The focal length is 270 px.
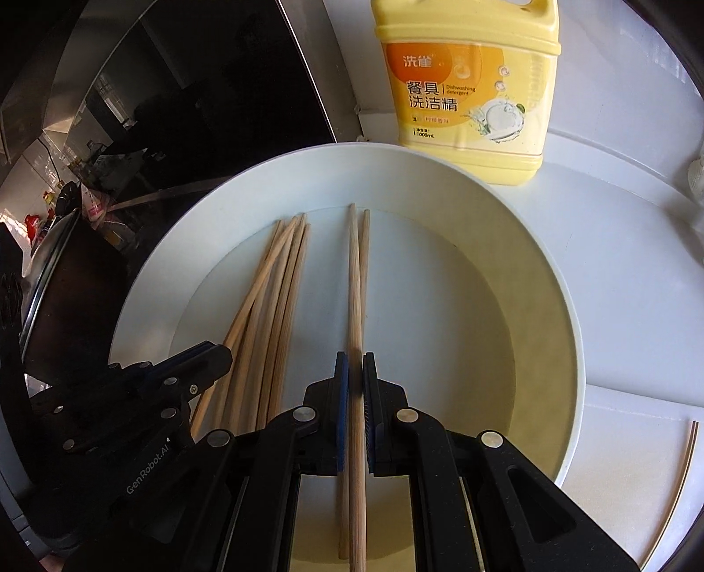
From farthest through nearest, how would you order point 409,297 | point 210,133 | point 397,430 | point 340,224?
point 210,133, point 340,224, point 409,297, point 397,430

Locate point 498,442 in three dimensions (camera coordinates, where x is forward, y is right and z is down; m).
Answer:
(0.059, 0.040, 0.039)

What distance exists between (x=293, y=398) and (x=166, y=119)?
375 mm

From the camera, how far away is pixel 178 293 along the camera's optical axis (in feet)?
0.66

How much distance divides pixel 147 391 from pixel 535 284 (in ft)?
0.62

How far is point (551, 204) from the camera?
7.61 inches

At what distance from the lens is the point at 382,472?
0.06 metres

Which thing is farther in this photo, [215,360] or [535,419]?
[215,360]

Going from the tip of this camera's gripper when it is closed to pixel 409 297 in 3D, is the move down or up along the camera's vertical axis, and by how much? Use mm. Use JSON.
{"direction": "up", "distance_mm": 38}

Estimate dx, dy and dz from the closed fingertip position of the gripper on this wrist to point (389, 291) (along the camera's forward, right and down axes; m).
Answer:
(0.041, 0.022, -0.042)

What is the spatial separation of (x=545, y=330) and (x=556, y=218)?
0.16 meters

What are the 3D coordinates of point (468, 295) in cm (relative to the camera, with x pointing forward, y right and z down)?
(15.6, 7.0, -0.3)

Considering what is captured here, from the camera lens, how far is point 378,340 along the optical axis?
158mm

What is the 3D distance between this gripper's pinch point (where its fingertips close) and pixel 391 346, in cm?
3.5

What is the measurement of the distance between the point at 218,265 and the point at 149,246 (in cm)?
13.3

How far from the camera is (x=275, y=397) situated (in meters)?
0.15

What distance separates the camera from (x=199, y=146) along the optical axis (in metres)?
0.28

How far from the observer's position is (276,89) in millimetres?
189

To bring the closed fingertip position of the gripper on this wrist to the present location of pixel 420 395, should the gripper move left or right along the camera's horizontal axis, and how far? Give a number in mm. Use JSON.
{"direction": "right", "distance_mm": 35}

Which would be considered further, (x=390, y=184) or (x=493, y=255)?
(x=390, y=184)

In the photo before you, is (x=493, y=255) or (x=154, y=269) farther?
(x=154, y=269)

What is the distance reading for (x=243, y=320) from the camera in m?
0.18

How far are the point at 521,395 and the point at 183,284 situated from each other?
0.26 meters

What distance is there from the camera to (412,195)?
0.17 metres

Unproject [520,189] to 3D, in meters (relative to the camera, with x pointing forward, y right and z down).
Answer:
(0.208, 0.160, -0.106)

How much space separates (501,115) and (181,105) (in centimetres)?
33.9

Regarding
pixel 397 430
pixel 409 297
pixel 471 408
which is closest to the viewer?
pixel 397 430
